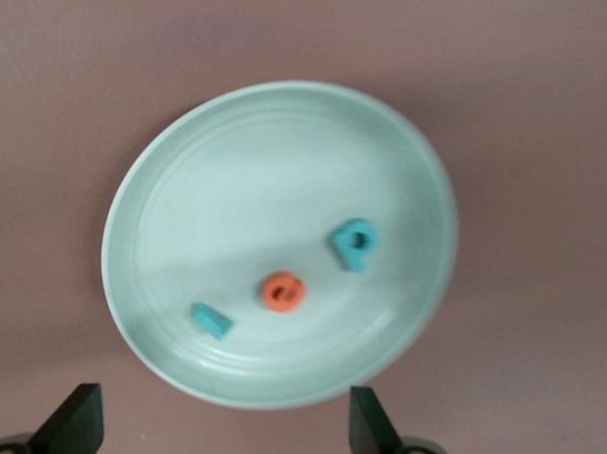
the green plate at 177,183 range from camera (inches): 9.2
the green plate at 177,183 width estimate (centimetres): 19.7
